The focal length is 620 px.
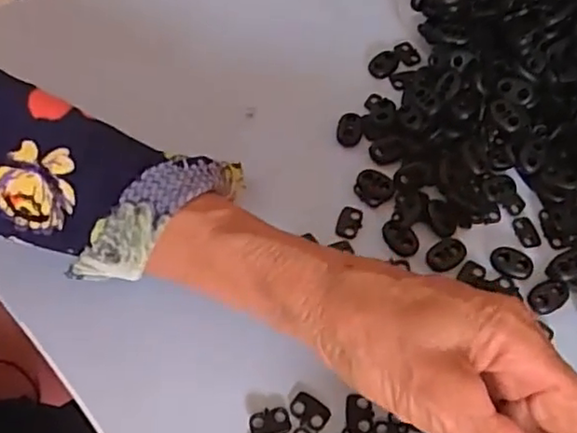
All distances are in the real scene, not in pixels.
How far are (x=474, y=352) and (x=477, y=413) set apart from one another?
0.078 feet

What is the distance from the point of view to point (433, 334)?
219 millimetres

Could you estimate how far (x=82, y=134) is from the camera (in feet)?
0.890

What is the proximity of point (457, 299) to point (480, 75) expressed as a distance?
0.176 metres

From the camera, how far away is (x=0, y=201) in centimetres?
27.1

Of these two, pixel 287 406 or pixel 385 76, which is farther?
pixel 385 76

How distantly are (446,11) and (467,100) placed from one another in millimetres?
57

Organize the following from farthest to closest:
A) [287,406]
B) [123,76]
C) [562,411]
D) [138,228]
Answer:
[123,76], [287,406], [138,228], [562,411]

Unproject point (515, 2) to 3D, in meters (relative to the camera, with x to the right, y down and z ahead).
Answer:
(0.126, -0.119, 0.337)

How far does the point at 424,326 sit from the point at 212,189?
107mm

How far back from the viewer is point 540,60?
0.341 meters

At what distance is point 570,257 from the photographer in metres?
0.311

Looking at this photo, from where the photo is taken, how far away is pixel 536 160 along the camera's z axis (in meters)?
0.333

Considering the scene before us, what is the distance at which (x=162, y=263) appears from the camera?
0.272m

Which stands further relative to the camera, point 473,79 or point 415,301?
point 473,79

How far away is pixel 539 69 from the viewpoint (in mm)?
342

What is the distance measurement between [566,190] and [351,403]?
0.160m

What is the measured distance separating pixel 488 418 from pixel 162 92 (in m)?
0.355

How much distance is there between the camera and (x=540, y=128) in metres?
0.340

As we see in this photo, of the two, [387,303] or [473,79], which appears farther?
[473,79]

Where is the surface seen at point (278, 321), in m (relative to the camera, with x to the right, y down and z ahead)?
(-0.004, 0.042, 0.249)

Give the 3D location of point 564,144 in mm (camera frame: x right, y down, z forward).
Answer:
(152, -40, 334)

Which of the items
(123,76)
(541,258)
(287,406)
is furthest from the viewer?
(123,76)
